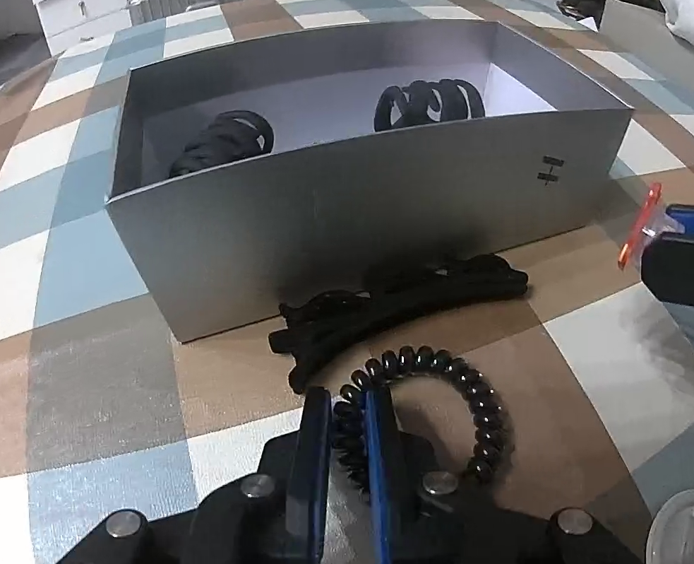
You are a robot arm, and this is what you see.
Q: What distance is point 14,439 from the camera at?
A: 11.6 centimeters
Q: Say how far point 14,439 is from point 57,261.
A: 8.7 centimeters
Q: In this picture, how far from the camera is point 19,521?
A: 9.7 centimeters
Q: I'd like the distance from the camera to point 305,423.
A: 9.9 centimeters
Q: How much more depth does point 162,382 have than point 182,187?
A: 3.5 centimeters
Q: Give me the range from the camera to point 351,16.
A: 37.1 centimeters
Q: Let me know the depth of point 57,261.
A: 17.0 centimeters
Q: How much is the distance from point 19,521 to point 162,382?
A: 7.5 centimeters
